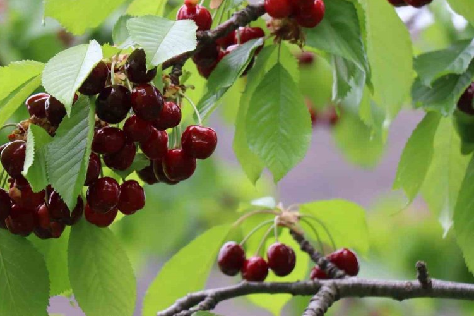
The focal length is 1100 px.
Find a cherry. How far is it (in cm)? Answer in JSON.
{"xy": [146, 102], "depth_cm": 60.6}
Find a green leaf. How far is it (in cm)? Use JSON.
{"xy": [384, 44], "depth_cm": 78.1}
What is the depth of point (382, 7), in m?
0.793
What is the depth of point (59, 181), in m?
0.594
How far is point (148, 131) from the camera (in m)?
0.625
